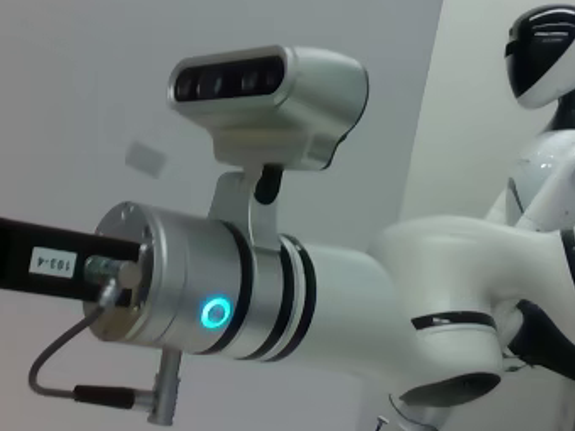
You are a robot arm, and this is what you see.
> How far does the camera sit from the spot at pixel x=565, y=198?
~188.3 centimeters.
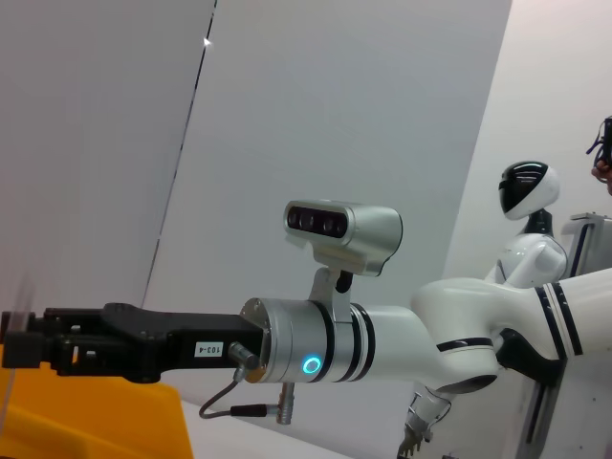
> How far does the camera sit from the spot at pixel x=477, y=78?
~77.4 centimeters.
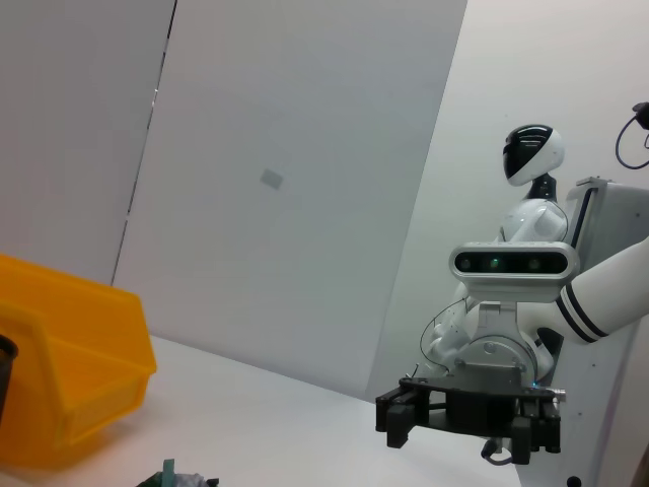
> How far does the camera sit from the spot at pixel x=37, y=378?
~44.0 centimeters.
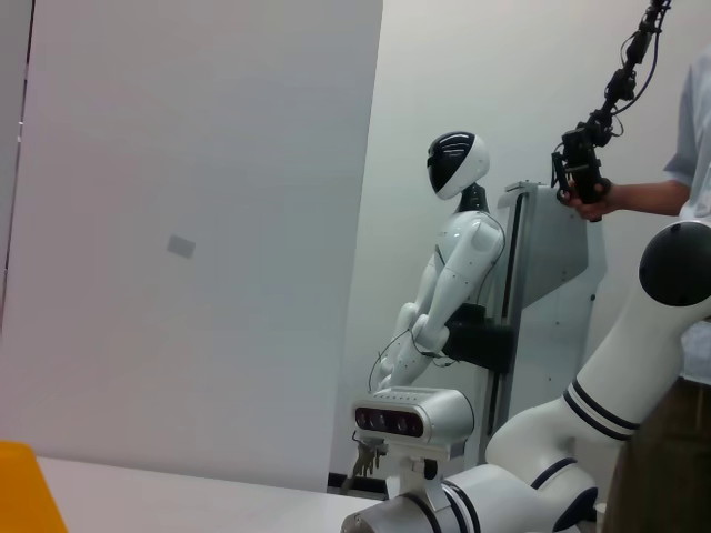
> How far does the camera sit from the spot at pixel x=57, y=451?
~79.9 centimeters.
